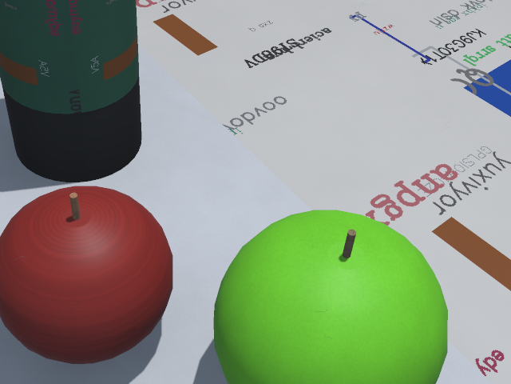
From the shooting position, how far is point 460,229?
0.33m

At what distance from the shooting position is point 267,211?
331 millimetres

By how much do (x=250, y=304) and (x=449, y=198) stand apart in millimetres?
160

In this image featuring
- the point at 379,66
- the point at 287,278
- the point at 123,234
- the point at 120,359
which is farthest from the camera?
the point at 379,66

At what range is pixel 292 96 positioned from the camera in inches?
15.51

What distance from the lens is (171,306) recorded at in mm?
291

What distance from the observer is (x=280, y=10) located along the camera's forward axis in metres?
0.46

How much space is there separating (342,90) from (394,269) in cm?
19.6

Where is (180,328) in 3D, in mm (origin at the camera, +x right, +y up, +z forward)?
(-29, -53, 284)

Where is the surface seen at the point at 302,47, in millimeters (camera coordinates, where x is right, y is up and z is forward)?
(27, 84, 428)

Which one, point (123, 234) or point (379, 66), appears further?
point (379, 66)

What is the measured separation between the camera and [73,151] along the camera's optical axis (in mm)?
322

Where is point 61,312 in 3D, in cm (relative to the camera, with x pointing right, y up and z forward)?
(-6.1, -3.8, 23.2)

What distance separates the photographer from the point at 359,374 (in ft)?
0.69

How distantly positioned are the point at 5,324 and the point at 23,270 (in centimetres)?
2.6

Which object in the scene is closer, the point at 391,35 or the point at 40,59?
the point at 40,59

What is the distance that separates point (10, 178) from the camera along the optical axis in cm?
33.4

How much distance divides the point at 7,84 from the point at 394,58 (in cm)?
22.2

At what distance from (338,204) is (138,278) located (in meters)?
0.13

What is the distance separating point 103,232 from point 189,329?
64mm

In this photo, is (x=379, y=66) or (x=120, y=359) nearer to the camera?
(x=120, y=359)

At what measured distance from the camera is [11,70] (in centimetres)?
29.9

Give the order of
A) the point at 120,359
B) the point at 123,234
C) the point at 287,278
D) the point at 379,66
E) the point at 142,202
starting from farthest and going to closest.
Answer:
1. the point at 379,66
2. the point at 142,202
3. the point at 120,359
4. the point at 123,234
5. the point at 287,278
